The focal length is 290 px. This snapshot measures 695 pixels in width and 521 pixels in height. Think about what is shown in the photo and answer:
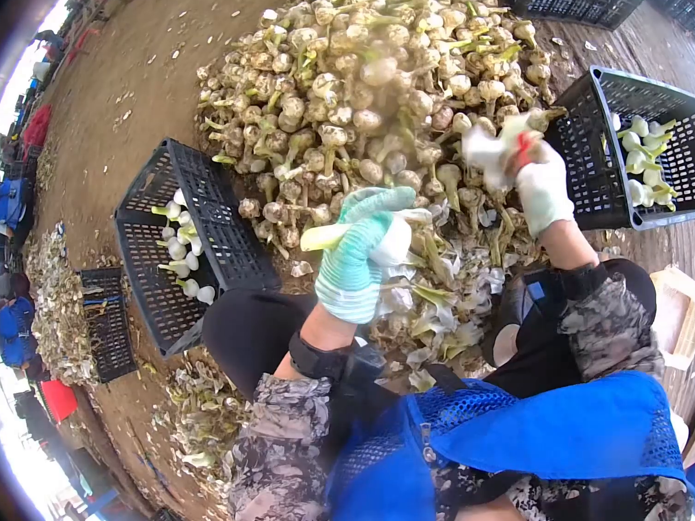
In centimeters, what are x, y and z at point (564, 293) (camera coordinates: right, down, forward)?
(24.0, 3.8, 24.8)

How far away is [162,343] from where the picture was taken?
1.759 ft

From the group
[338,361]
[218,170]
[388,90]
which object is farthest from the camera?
[218,170]

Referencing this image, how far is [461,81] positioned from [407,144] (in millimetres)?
192

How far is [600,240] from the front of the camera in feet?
1.516

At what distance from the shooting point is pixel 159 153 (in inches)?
20.77

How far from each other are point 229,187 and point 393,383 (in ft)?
2.162

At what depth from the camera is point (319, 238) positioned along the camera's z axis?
23.5 centimetres

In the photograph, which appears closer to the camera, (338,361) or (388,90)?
(338,361)

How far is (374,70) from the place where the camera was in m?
0.451

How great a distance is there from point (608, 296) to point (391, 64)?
517mm

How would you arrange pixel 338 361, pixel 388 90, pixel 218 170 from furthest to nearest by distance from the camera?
pixel 218 170 → pixel 388 90 → pixel 338 361

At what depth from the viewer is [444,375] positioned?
39.7cm

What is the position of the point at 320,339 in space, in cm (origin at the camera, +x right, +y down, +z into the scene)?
(-2.7, 7.5, 26.4)

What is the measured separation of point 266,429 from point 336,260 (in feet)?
0.660

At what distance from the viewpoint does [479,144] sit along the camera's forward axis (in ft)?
0.989

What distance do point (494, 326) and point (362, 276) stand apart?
51.1 cm

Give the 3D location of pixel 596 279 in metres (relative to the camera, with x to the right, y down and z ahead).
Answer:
(0.250, 0.020, 0.206)

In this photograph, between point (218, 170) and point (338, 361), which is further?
point (218, 170)

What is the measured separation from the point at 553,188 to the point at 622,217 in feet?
0.745

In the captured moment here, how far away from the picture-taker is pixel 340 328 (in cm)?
27.3

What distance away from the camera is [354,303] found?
0.249 meters
